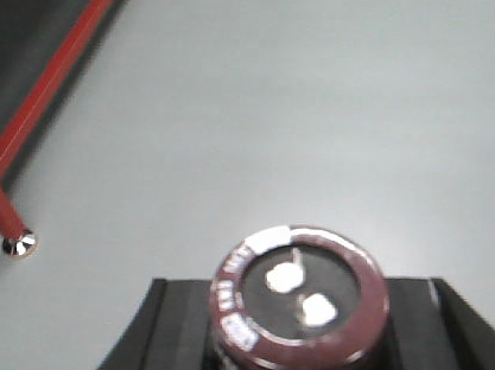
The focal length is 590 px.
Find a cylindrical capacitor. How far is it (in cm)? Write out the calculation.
Location: (298, 294)
Edges: (214, 345), (376, 345)
Size in the image = 376 - 214 = 162 px
Actual size: about 2.9 cm
Depth = focal length * actual size / size in the image = 590 * 2.9 / 162 = 10.6 cm
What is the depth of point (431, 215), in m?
1.460
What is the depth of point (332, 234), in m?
0.120
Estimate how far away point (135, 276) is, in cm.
132.8
